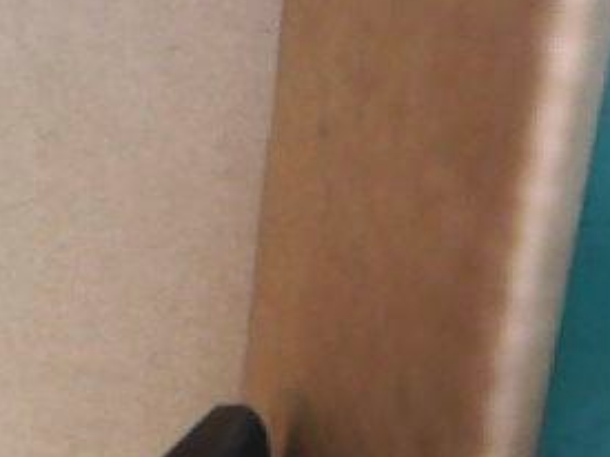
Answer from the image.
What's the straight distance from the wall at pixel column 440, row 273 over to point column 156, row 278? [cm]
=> Just about 10.4 centimeters.
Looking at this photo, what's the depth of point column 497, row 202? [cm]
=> 8.2 centimeters.
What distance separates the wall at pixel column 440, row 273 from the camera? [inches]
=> I'd estimate 3.6 inches.
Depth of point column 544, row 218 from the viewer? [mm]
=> Looks like 80 millimeters.
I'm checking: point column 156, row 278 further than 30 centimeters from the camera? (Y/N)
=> N
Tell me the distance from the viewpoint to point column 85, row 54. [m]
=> Somewhere near 0.186 meters.
